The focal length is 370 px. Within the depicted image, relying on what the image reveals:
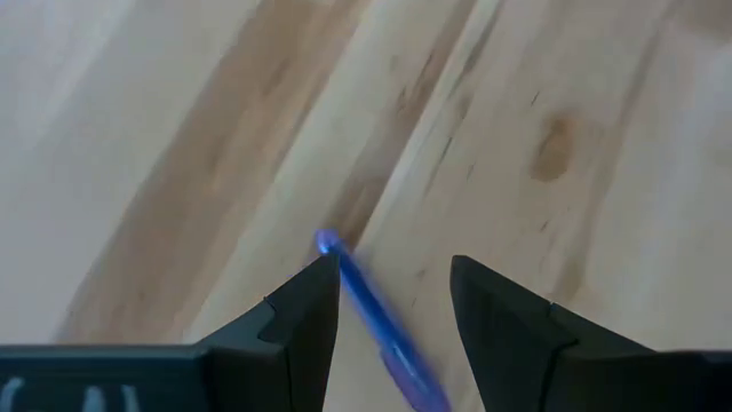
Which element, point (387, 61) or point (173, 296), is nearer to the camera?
point (173, 296)

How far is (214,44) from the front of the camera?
0.16m

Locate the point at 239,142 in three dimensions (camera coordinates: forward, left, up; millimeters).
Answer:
(156, 54, 28)

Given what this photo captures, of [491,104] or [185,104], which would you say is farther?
[491,104]

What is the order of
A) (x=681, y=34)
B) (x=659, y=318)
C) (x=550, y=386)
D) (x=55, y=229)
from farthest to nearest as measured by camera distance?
1. (x=681, y=34)
2. (x=659, y=318)
3. (x=55, y=229)
4. (x=550, y=386)

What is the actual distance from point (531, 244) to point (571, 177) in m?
0.04

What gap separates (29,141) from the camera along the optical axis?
0.14 metres

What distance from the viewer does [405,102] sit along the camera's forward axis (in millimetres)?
169

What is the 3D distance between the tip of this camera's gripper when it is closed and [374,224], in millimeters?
52

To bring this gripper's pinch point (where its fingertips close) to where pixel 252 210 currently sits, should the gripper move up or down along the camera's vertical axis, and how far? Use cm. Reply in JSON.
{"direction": "up", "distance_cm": 1.9}

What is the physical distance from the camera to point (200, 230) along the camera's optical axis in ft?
0.49

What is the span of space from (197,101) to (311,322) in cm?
12.5

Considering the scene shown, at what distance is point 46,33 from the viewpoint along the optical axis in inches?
5.90

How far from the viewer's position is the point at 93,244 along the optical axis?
0.467 feet

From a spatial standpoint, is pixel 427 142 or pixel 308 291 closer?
pixel 308 291

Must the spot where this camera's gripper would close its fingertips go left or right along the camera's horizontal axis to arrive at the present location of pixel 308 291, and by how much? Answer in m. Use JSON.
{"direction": "left", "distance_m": 0.023}

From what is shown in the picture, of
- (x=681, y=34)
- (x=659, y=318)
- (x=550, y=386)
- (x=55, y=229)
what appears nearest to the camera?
(x=550, y=386)

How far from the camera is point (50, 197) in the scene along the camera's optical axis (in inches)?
5.60

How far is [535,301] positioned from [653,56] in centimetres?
19.1

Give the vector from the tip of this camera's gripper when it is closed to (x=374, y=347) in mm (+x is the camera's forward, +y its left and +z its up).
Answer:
(43, 8, -38)

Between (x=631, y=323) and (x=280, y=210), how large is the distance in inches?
6.64

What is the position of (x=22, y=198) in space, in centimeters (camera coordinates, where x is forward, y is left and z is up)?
(14.1, 13.3, 0.4)

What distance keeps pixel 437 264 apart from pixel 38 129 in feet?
0.56

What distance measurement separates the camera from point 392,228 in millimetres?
161

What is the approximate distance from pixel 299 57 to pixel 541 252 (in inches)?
5.52

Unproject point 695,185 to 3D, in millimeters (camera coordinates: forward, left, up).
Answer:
(186, -166, 12)

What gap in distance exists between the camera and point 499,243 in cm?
16.7
